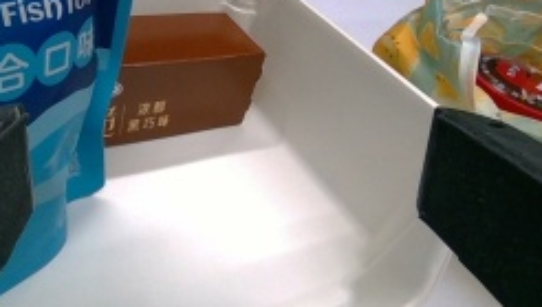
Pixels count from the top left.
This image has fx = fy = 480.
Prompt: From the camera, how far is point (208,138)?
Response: Approximately 28.4 cm.

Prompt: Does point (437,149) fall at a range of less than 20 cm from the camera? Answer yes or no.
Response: Yes.

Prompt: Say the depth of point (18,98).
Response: Approximately 12.8 cm.

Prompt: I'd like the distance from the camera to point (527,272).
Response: Approximately 8.1 cm.

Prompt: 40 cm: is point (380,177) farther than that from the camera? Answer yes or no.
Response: No.

